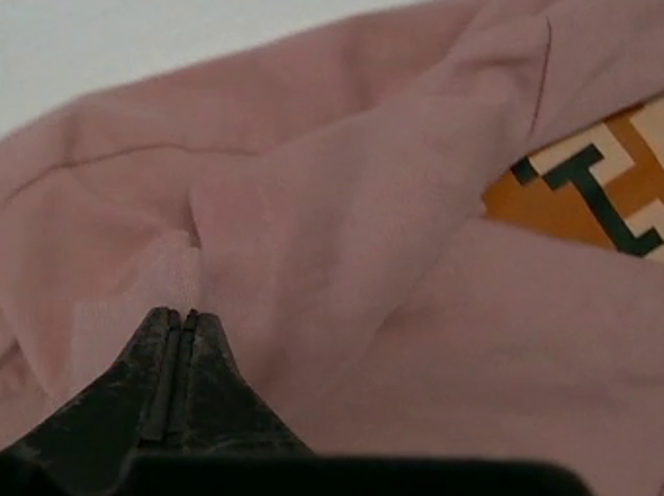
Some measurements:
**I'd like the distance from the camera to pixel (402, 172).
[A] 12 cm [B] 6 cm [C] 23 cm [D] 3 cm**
C

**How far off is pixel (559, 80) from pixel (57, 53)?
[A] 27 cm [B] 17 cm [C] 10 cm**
B

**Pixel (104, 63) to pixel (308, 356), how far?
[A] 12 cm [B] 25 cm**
A

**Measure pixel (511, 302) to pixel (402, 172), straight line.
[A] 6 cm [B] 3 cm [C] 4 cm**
A

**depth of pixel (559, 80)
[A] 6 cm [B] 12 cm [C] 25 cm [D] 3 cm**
C

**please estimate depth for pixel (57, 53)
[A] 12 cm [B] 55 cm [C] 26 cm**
C

